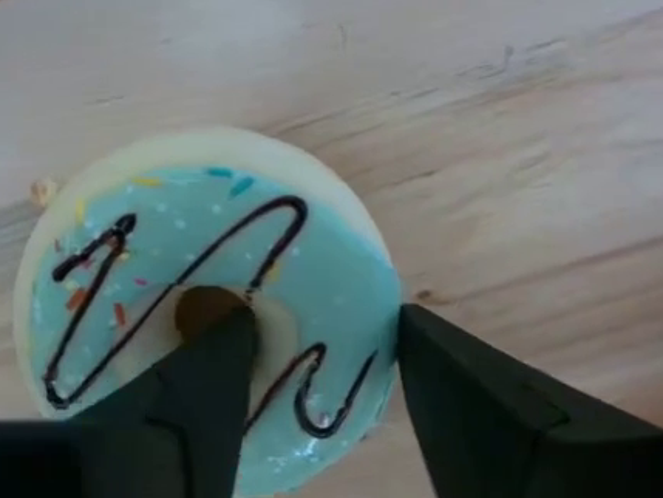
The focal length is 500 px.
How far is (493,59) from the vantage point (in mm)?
121

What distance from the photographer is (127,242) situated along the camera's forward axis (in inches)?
3.61

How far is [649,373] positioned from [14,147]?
177 millimetres

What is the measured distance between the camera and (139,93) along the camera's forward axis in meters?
0.114

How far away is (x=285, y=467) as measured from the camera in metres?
0.107

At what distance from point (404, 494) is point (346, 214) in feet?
0.306

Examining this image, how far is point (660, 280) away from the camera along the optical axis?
0.459 ft

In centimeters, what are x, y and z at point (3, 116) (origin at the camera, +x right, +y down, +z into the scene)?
(-7.8, -3.1, 11.1)

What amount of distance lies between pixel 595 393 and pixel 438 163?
0.080 m

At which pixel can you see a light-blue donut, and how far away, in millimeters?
(156, 294), 96 millimeters

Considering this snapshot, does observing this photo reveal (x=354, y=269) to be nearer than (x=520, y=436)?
No

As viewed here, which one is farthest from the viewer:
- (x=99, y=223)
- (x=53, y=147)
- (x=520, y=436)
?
(x=53, y=147)

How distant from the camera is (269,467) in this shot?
0.106m

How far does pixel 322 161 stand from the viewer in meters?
0.122

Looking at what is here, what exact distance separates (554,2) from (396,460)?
0.124 m

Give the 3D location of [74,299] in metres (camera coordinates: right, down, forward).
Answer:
(-0.050, 0.010, 0.093)

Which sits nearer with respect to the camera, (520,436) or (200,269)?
(520,436)

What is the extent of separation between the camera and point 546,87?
124 mm
